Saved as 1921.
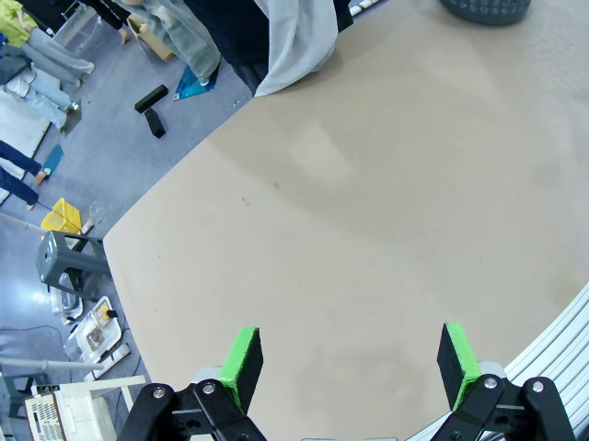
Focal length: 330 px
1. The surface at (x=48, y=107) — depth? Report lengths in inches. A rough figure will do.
92 in
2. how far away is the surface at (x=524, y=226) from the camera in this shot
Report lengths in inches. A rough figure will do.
14 in
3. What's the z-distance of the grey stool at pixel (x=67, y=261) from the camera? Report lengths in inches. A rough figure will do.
60 in
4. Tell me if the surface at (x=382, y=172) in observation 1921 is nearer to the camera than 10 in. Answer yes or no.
no
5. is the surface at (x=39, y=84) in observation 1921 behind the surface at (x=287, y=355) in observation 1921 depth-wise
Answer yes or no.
yes
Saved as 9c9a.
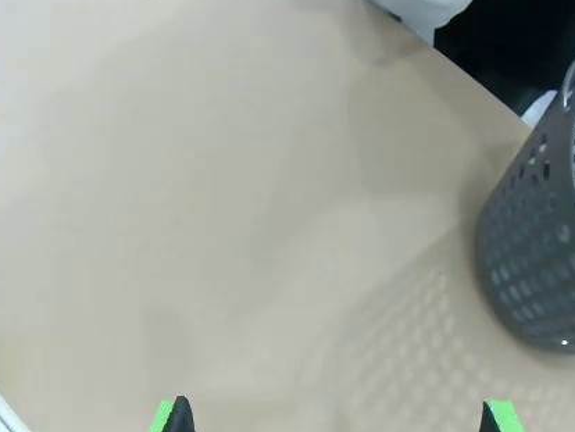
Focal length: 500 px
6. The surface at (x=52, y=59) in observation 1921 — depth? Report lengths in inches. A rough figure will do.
91 in
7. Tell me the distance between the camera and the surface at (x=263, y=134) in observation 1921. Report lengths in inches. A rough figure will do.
22 in
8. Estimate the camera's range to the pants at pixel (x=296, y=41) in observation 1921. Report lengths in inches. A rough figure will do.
19 in
